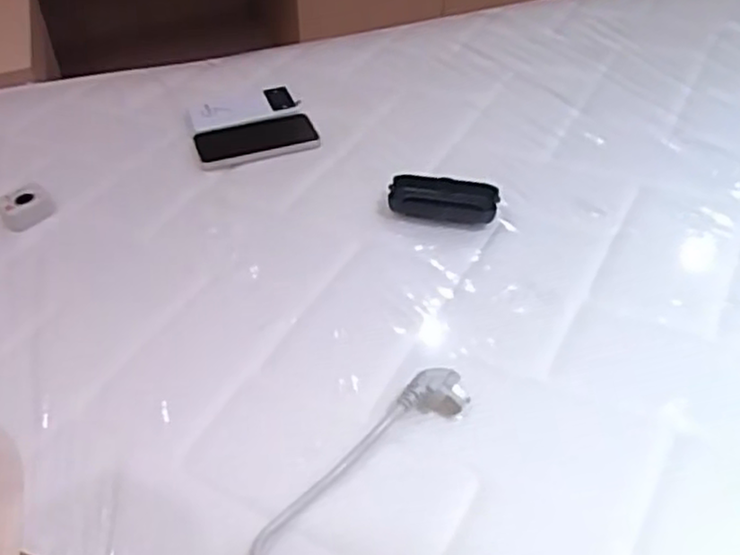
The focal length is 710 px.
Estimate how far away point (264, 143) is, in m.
0.912
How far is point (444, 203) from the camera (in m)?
0.747
